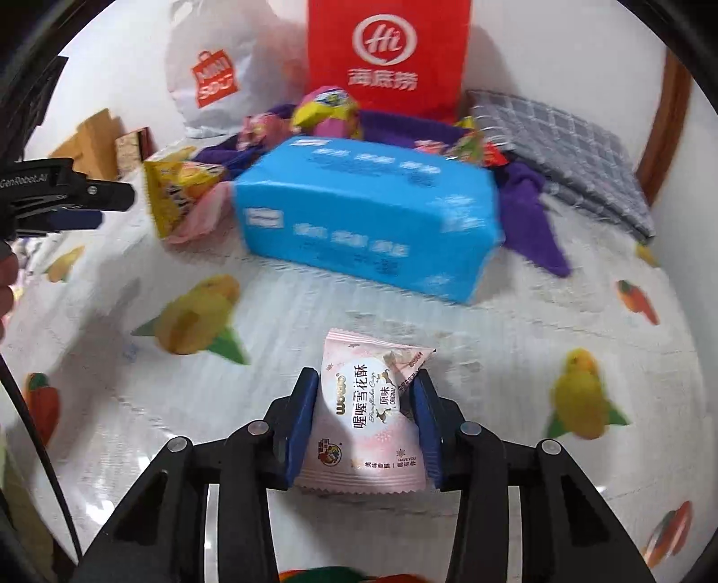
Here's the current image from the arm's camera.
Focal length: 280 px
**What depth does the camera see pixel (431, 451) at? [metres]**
Around 0.077m

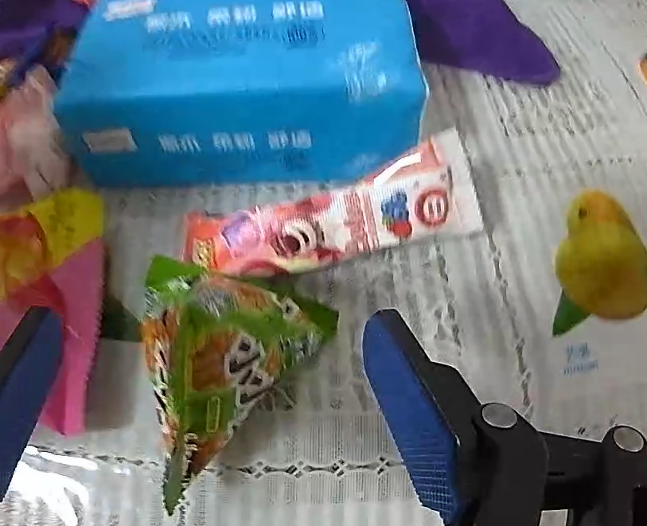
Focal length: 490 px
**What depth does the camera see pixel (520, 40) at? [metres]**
Around 0.236m

